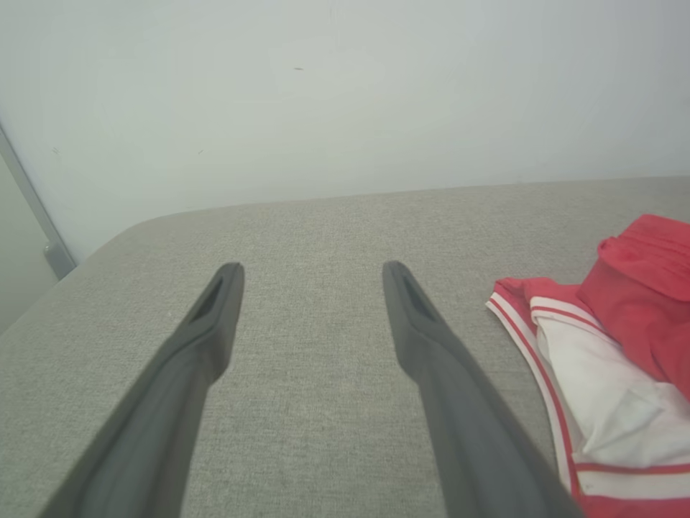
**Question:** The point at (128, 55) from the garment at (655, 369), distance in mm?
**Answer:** 767 millimetres

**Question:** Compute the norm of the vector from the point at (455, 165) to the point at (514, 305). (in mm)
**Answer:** 444 millimetres

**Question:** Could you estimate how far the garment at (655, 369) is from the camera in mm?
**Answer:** 192 millimetres

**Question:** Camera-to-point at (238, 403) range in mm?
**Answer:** 229 millimetres

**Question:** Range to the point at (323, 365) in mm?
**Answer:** 247 millimetres

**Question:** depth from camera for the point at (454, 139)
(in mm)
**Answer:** 619 millimetres

